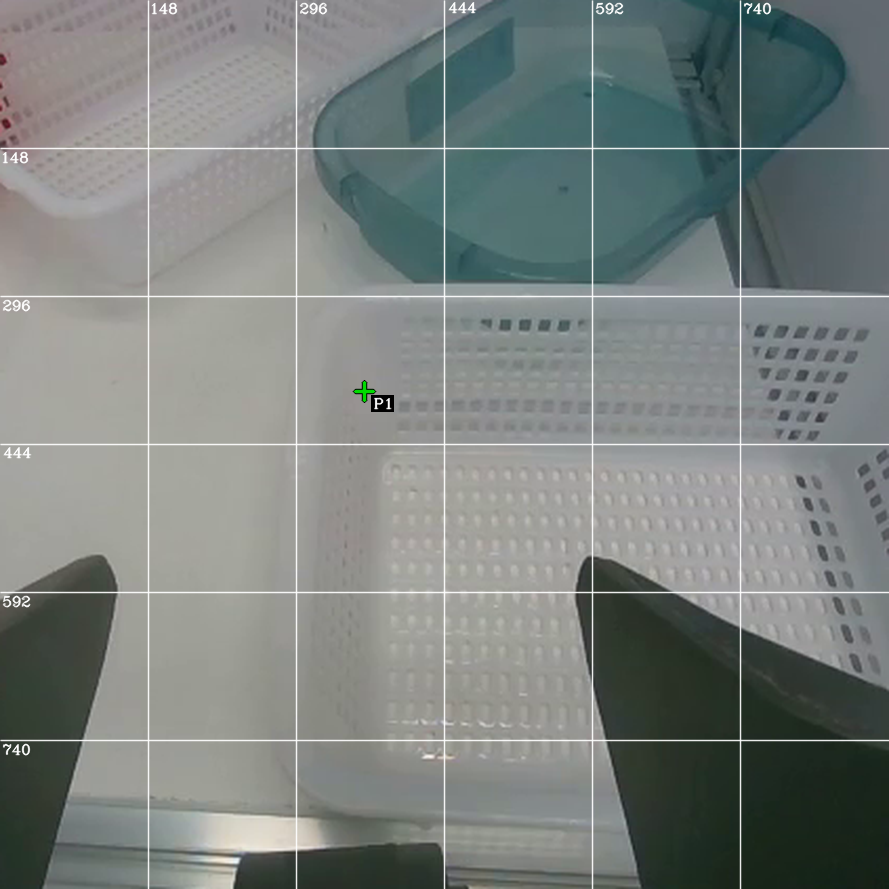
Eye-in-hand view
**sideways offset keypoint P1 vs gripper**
Right 0.9 centimetres

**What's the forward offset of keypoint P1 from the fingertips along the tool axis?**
Roughly 24.3 centimetres

